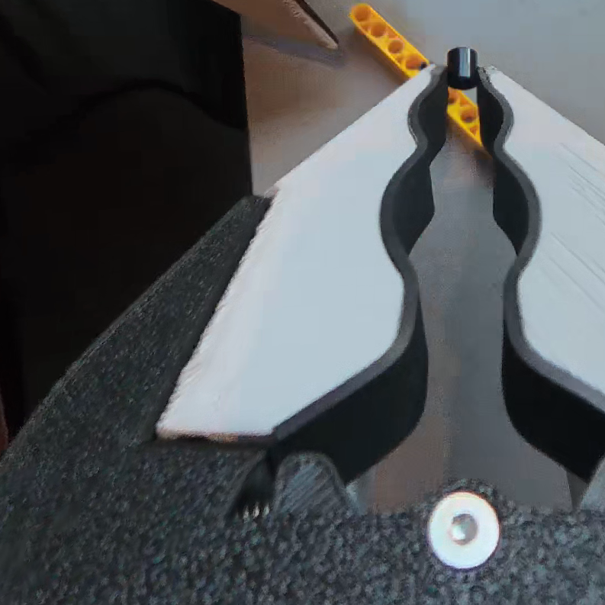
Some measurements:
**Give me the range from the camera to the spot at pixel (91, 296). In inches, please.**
11.5 inches

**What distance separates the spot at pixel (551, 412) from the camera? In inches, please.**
2.8 inches

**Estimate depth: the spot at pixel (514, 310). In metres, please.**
0.075 metres

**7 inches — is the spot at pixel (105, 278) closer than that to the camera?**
no

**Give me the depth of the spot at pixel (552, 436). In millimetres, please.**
75 millimetres

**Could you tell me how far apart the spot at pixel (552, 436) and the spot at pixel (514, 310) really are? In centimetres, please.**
1.5 centimetres

